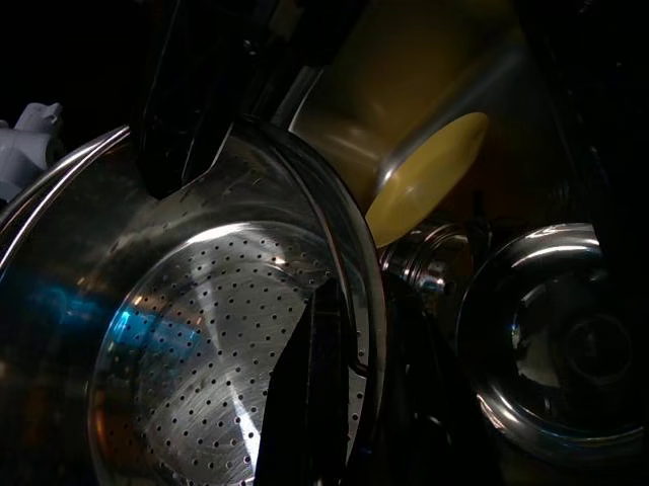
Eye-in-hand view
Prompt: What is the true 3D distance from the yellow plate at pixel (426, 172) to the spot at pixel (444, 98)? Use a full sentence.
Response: Taking depth into account, the yellow plate at pixel (426, 172) and the spot at pixel (444, 98) are 9.7 centimetres apart.

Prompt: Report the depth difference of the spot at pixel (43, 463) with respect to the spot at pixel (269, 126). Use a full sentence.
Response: The depth gap between the spot at pixel (269, 126) and the farther spot at pixel (43, 463) is 3.3 centimetres.

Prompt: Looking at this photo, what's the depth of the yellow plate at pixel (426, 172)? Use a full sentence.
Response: From the lens, the yellow plate at pixel (426, 172) is about 54.0 centimetres away.

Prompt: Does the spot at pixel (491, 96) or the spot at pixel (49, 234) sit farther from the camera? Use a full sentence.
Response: Of the spot at pixel (491, 96) and the spot at pixel (49, 234), the one sitting further away is the spot at pixel (491, 96).

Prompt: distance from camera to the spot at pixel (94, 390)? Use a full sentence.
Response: The distance between the lens and the spot at pixel (94, 390) is 16.3 centimetres.

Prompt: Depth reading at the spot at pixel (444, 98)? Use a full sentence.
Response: The scene depth at the spot at pixel (444, 98) is 52.7 centimetres.

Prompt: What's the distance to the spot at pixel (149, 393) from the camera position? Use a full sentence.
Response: From the lens, the spot at pixel (149, 393) is about 16.0 centimetres away.

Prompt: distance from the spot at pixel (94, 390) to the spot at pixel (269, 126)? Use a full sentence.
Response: The spot at pixel (94, 390) and the spot at pixel (269, 126) sit about 13.2 centimetres from each other.

